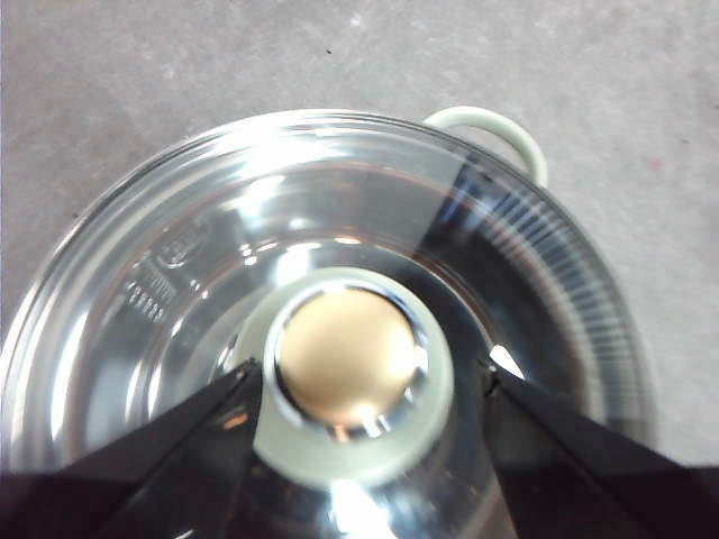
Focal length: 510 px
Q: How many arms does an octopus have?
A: Eight
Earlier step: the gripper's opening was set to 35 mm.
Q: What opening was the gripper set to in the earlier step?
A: 35 mm
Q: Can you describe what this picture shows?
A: A shiny see-through lid with a pale knob topped by a tan disc is seen from above, with dark gripper fingers beside the knob and a pale green loop handle sticking out at the rim.
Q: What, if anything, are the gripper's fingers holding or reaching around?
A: The dark fingers are on either side of the round knob, holding it or about to grip it.
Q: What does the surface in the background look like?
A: A plain, mottled grey surface
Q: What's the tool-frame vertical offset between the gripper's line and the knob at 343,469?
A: down by 38 mm
